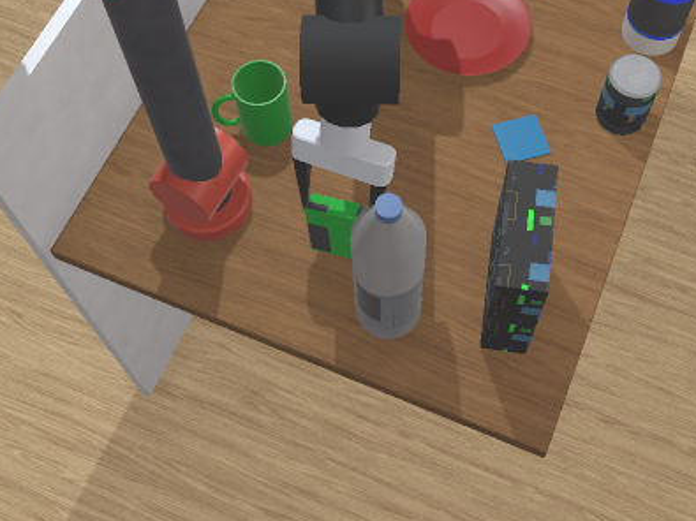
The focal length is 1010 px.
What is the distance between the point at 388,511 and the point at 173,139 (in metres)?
1.01

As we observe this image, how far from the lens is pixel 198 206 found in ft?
4.34

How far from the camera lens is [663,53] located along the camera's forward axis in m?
1.52

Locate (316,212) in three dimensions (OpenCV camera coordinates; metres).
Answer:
(-0.042, -0.064, 1.321)

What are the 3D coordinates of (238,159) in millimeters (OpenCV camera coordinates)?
(-147, -136, 1353)

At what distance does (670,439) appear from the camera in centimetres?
198.7

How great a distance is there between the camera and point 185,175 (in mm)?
1298

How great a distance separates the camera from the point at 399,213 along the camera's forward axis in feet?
3.57

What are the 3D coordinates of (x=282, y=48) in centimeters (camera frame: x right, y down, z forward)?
(-10.2, -33.0, 155.4)

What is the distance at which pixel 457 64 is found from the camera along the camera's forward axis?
1.52m

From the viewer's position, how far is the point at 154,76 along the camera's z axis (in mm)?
1090

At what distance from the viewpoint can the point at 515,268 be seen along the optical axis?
3.792 feet

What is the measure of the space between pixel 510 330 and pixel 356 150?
11.86 inches

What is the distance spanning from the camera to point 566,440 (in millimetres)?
1993
